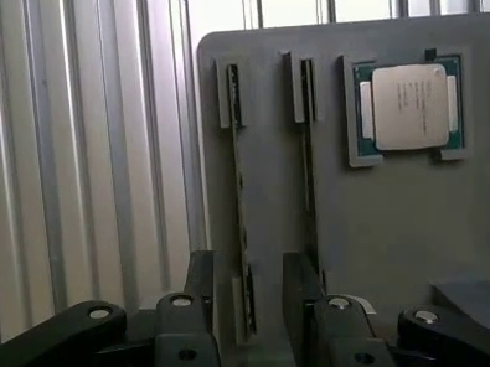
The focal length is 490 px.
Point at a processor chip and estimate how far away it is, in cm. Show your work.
Position in the image: (411, 93)
Edges: (408, 64), (413, 149)
Size in pixels = √((413 − 408)² + (149 − 64)²) = 85 px
Physical size ≈ 4.2 cm
Depth = focal length × physical size / size in pixels = 490 × 4.2 / 85 = 24.2 cm
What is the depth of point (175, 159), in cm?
26.8
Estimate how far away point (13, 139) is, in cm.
26.9
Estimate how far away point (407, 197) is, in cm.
26.0
